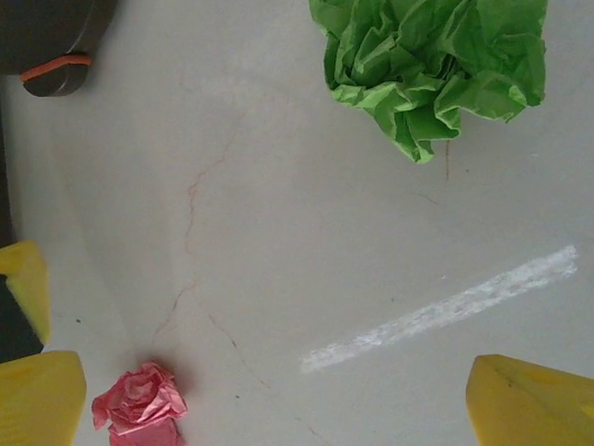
Q1. Would light from a torch held at the small red scrap seen at [142, 411] have to travel right or left across the picture to reach the crumpled green scrap seen at [428, 50]?
A1. right

Q2. Once the photo is flipped left to right, which side of the frame holds the crumpled green scrap seen at [428, 50], left or right?
A2. left

Q3. Assuming grippers parked at each side edge of the image and the closer one picks things up, will the right gripper pick up the small red scrap seen at [142, 411]?
A3. no

Q4. Suppose the small red scrap seen at [142, 411] and the crumpled green scrap seen at [428, 50] were aligned directly in front of the lens, one behind the other. Which would hide the other, the small red scrap seen at [142, 411] or the crumpled green scrap seen at [428, 50]?
A4. the crumpled green scrap

